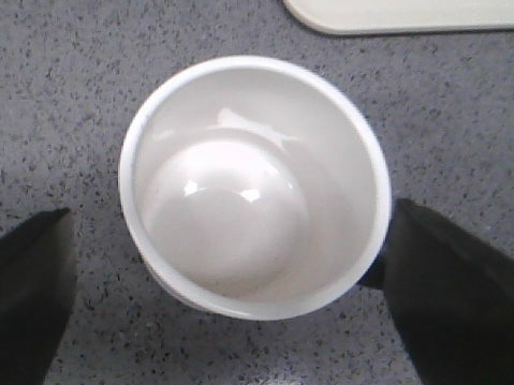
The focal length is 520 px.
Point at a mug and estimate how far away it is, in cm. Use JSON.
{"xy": [257, 191], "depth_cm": 26.7}
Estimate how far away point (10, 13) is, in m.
0.284
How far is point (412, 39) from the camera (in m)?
0.316
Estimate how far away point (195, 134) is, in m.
0.240
